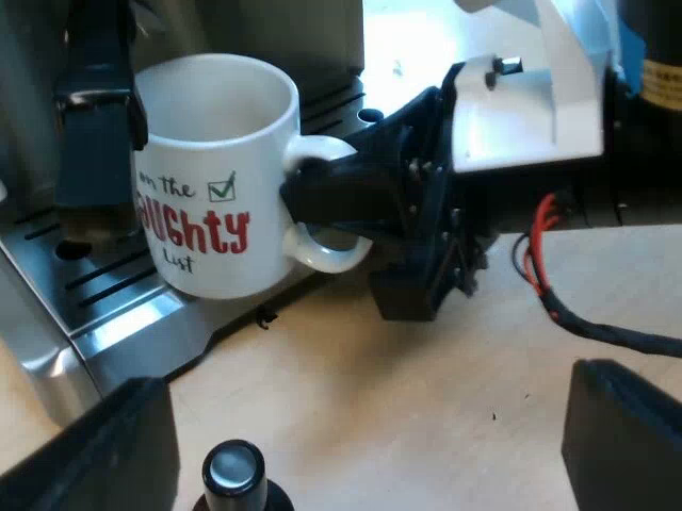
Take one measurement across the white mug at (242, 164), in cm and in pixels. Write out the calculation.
Real size ≈ 11.6 cm
Endpoints: (222, 54), (266, 288)
Size in the image = √((266 - 222)² + (288 - 54)²) = 238 px
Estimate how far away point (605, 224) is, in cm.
23.6
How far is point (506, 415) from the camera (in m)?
0.360
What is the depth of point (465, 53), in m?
0.650
